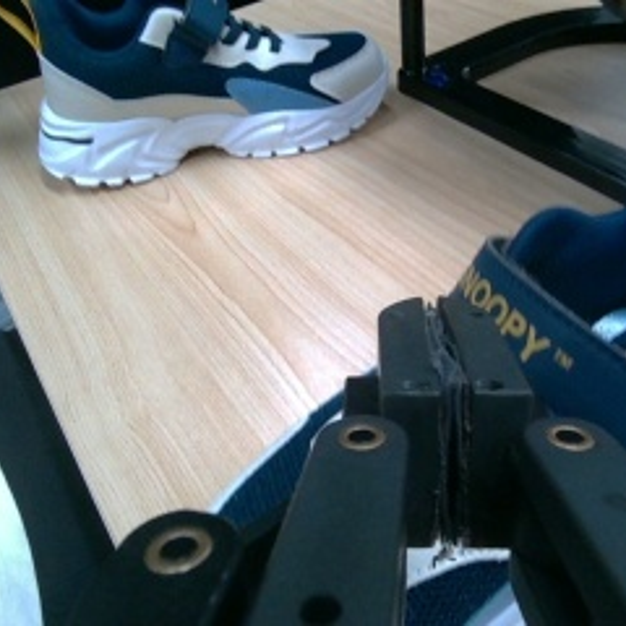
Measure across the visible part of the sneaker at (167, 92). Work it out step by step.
Physical span ~ 19.8 cm
Edges: (45, 92), (382, 92)
Span in the image = 382 - 45 = 337 px
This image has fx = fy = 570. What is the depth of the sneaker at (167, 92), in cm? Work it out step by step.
Distance = focal length * physical span / span in the image = 570 * 19.8 / 337 = 33.5 cm
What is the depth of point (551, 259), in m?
0.16
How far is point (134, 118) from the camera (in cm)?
33.1
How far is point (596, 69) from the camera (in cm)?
40.5
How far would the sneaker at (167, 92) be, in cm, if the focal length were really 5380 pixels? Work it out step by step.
Distance = focal length * physical span / span in the image = 5380 * 19.8 / 337 = 316.1 cm
